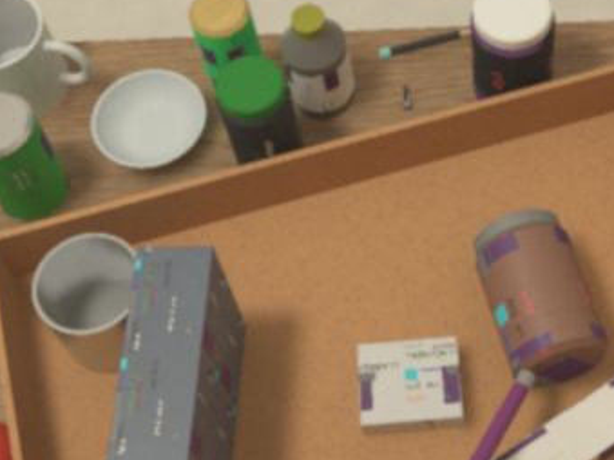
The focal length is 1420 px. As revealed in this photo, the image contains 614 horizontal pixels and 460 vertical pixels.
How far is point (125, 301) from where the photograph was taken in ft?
4.154

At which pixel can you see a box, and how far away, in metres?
(567, 450), 1.118 metres

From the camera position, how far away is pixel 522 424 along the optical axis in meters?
1.172

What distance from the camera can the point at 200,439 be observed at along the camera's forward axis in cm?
107.0

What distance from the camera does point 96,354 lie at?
3.940 ft

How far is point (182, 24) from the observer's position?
7.495 ft

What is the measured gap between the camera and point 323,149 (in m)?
1.231

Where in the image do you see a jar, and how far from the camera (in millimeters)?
(538, 297), 1131 millimeters

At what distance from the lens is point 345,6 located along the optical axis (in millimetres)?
2263
